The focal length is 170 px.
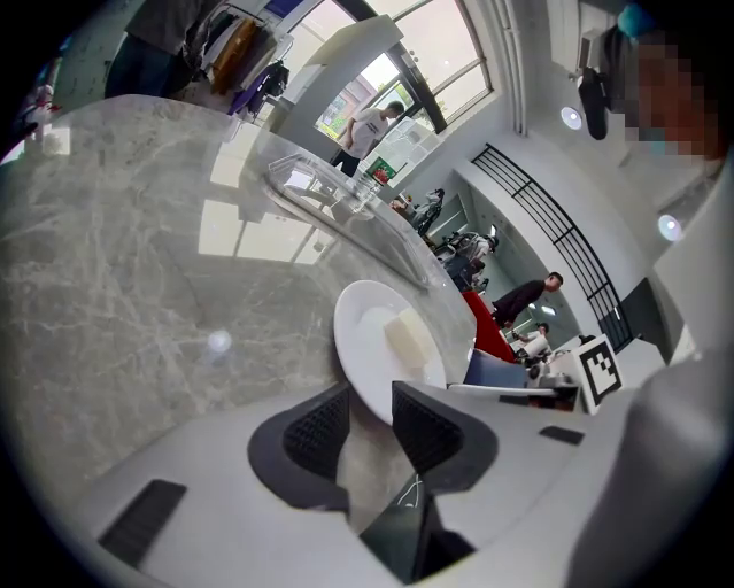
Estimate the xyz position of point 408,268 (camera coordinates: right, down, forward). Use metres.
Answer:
(0.088, -0.055, 0.360)

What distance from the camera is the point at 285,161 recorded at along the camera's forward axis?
0.831 feet

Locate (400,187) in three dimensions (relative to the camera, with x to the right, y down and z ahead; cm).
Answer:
(56.8, -182.4, 266.2)

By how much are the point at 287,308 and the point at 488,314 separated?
1.608 meters

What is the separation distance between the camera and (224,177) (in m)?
0.133

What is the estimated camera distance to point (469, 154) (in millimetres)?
3326

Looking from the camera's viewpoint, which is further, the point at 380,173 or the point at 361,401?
the point at 380,173

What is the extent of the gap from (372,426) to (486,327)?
4.934 ft

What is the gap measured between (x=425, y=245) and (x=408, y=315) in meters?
0.761

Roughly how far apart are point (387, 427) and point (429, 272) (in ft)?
1.487

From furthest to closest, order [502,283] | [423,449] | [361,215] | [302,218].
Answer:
[502,283], [361,215], [302,218], [423,449]

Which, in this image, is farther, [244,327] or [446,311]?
[446,311]

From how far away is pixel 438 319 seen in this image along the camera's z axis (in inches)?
12.52

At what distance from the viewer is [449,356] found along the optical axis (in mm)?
261

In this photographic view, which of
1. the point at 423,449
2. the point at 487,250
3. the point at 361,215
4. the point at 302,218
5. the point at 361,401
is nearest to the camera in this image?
the point at 423,449

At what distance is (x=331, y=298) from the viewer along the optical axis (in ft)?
0.496

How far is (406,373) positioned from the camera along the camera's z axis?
15.7 cm

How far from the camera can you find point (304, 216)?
197mm

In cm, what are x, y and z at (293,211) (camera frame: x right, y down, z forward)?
(-8.7, -9.8, 18.5)

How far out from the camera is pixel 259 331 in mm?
91

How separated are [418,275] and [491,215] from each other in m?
5.160

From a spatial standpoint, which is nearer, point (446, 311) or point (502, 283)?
point (446, 311)

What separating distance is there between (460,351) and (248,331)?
13.79 inches
